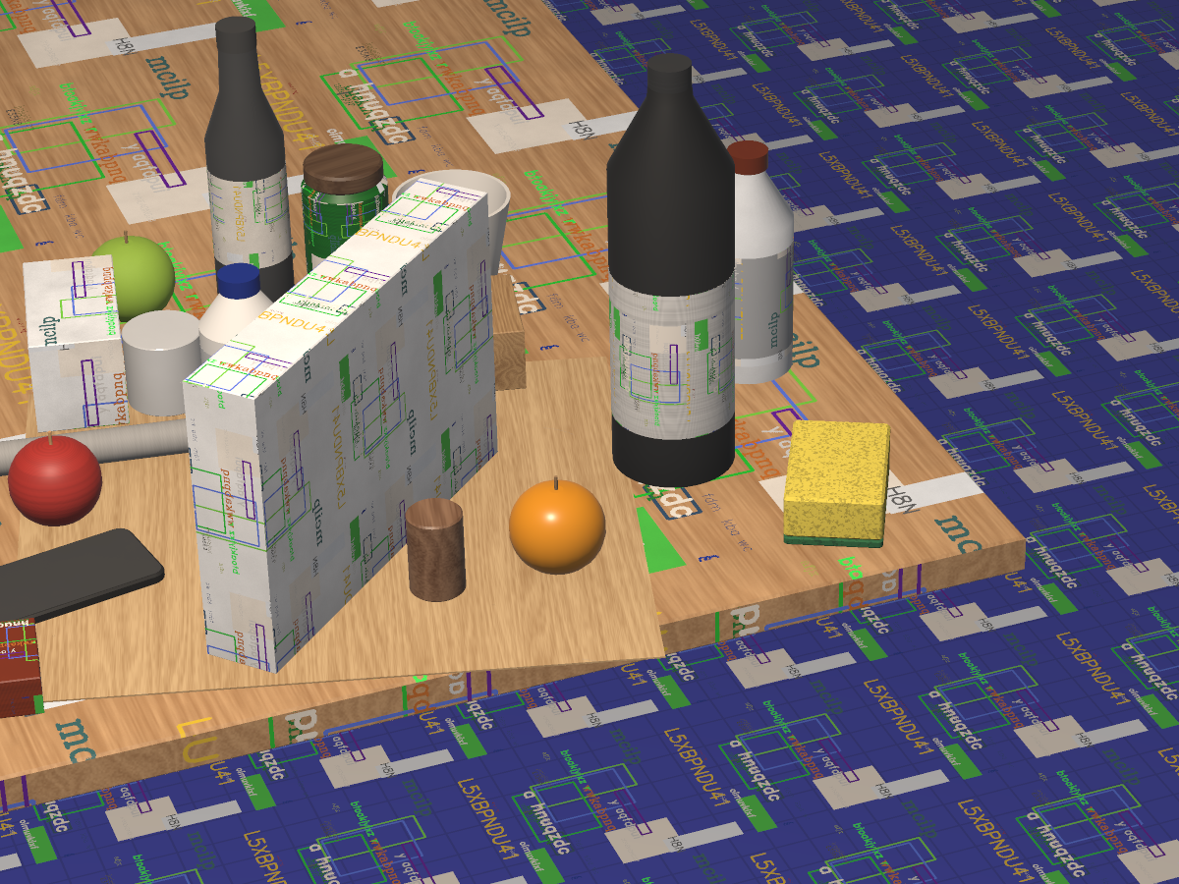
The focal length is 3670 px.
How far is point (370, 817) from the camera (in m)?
3.75
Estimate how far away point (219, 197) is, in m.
2.78
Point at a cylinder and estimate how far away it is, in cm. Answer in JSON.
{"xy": [435, 549], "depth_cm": 245.6}
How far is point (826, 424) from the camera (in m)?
2.59
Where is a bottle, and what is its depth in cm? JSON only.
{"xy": [671, 288], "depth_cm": 251.2}
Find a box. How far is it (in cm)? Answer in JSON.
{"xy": [341, 421], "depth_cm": 241.3}
